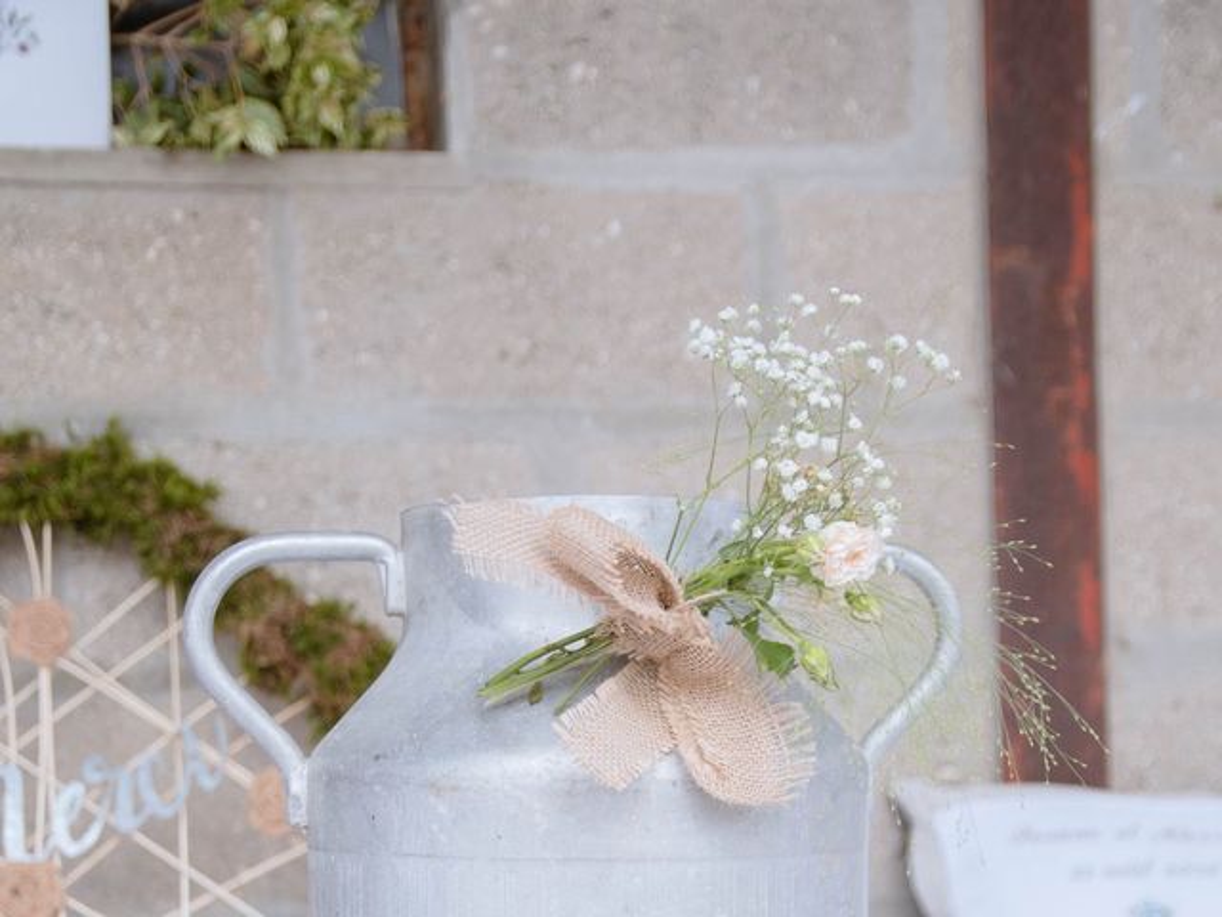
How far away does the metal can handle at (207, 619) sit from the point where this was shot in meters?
1.91
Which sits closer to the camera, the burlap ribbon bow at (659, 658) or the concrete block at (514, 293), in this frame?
burlap ribbon bow
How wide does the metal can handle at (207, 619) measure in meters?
0.12
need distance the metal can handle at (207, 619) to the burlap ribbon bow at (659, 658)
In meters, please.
0.29
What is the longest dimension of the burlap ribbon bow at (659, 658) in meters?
0.25
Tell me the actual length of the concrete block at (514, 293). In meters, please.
0.36
